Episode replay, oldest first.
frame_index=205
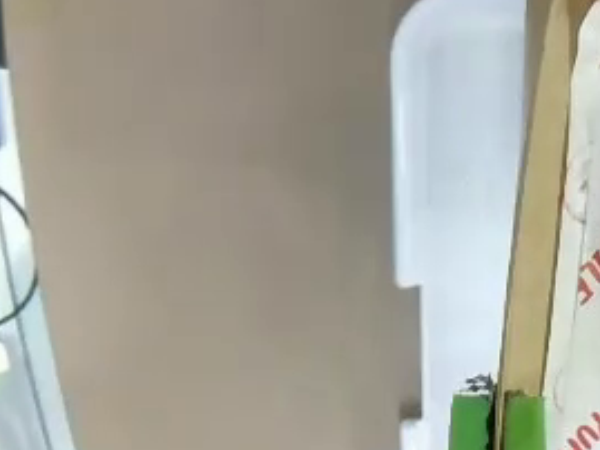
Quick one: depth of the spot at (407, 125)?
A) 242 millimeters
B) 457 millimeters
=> B
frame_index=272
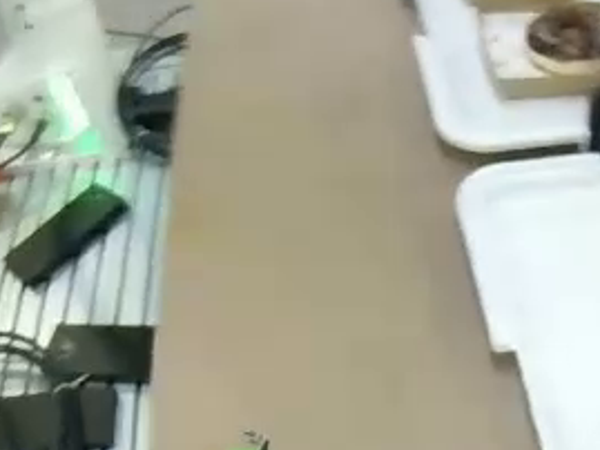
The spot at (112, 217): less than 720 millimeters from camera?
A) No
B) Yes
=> A
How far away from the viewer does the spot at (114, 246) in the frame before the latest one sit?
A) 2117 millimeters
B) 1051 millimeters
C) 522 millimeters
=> C
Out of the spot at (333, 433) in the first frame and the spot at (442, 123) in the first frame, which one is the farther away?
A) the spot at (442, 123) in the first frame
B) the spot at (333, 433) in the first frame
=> B
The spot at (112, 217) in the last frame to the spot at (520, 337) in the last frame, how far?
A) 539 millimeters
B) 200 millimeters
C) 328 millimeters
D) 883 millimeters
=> A
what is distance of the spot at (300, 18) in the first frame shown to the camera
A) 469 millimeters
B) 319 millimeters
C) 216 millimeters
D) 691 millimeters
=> A
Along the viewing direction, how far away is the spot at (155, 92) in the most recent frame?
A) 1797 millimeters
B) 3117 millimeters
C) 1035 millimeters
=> C
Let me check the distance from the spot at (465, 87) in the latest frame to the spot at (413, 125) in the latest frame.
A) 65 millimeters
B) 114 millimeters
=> A
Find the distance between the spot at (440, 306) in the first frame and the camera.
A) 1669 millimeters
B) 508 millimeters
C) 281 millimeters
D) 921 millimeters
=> B
